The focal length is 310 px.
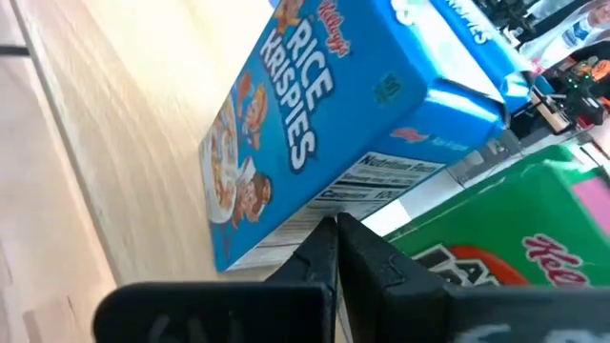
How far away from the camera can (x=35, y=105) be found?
27.5 cm

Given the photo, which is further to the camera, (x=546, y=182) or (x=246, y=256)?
(x=246, y=256)

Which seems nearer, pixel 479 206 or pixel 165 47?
pixel 479 206

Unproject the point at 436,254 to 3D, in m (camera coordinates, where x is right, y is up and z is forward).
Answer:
(0.049, -0.034, 0.122)

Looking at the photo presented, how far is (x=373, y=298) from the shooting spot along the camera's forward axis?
0.214ft

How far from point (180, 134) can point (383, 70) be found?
0.133 meters

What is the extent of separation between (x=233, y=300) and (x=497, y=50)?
0.448 feet

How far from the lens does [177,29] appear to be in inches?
8.37

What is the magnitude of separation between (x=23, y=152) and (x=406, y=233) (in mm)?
304

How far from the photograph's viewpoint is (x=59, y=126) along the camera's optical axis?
0.141 metres

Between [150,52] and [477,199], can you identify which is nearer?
[477,199]

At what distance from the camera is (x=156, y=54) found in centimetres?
19.0

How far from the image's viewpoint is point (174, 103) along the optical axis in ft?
0.589

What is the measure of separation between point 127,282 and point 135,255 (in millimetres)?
11

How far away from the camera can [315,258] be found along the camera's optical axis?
0.069m

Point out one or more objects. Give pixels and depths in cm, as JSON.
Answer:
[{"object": "green box", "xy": [534, 219], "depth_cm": 10.0}]

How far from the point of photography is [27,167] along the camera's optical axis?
0.811ft

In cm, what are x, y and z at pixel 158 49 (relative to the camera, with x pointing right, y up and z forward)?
(-9.6, 7.6, 19.3)
